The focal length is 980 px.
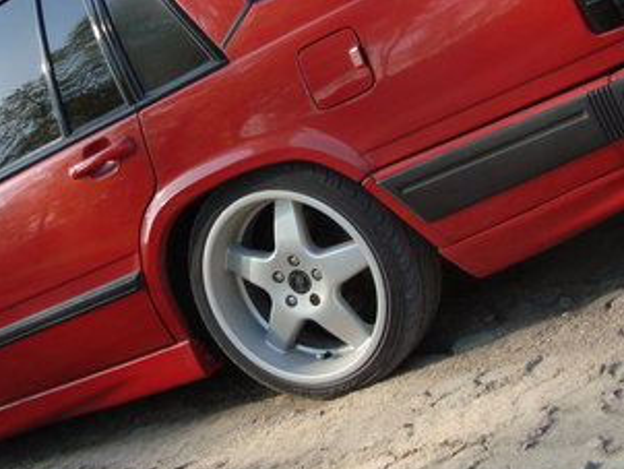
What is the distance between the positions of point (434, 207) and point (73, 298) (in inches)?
51.1

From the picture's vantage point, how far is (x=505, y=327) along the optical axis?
10.6 ft

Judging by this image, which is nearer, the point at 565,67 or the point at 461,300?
the point at 565,67

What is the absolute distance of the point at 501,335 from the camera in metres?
3.17

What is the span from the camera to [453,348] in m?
3.21

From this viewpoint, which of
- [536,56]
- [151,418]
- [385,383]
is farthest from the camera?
[151,418]

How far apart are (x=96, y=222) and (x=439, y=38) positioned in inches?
50.1

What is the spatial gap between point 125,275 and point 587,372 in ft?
4.75

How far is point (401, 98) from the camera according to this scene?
2.75 meters

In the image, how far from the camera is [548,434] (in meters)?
2.44

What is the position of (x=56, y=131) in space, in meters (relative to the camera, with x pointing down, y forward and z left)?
(-0.35, 3.27, 0.87)

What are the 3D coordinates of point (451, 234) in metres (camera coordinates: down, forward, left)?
(0.00, 2.88, -0.39)

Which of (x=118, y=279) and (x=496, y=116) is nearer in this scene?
(x=496, y=116)

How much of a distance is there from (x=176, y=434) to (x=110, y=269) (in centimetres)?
70

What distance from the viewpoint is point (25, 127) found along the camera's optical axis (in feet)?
11.0

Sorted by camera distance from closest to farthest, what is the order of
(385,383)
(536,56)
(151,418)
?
(536,56), (385,383), (151,418)

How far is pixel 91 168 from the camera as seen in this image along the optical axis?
313 cm

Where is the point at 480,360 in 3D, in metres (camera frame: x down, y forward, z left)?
(0.37, 3.04, -0.50)

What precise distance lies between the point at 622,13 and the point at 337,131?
0.81 m

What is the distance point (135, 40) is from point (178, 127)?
0.34 m

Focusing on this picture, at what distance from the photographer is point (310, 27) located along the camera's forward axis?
9.13 feet

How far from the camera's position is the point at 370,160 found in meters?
2.82
